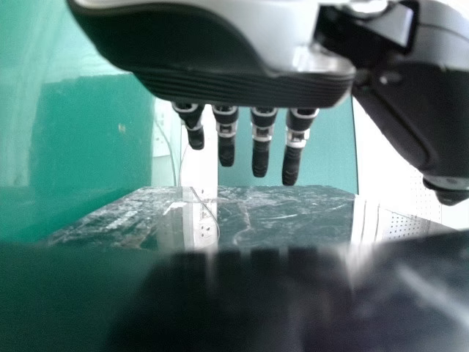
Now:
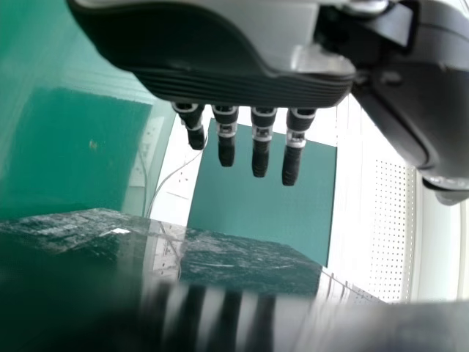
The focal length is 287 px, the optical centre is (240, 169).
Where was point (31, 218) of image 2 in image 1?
[90, 216]
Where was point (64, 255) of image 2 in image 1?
[149, 243]
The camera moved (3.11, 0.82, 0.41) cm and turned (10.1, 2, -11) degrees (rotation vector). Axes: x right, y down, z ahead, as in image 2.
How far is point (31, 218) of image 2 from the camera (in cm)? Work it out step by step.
Same point in image 1: (90, 216)
Lens distortion: too large to triangulate
Depth by eye ≈ 17.7 cm
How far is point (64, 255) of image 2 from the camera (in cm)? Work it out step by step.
Same point in image 1: (149, 243)
Lens distortion: too large to triangulate
Depth by eye ≈ 13.5 cm
